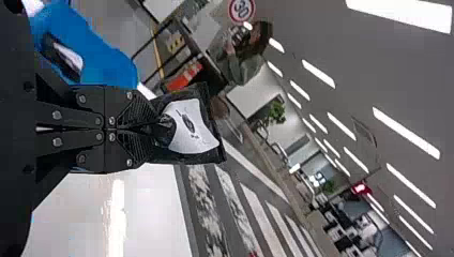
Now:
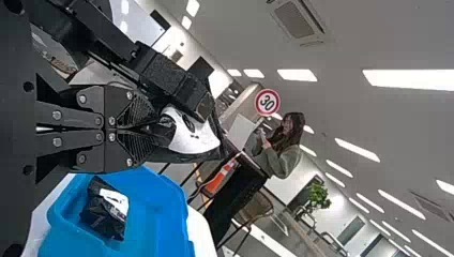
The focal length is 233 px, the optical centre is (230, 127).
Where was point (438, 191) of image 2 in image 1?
[371, 117]
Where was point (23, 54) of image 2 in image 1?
on the gripper
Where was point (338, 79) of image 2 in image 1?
out of view
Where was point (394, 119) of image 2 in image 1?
[358, 47]
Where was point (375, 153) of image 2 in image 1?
[332, 79]
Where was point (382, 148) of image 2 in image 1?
[341, 75]
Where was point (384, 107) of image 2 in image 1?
[353, 34]
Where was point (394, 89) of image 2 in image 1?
[366, 15]
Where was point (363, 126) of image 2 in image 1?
[329, 51]
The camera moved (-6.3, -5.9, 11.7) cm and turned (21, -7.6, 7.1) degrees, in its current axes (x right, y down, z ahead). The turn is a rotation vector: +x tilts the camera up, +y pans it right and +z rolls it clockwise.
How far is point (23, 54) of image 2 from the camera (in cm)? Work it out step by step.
Same point in image 1: it moves with the camera, so can't triangulate
Depth: about 9.8 cm
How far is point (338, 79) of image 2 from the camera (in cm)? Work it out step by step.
Same point in image 1: out of view, so can't triangulate
Depth: about 350.9 cm
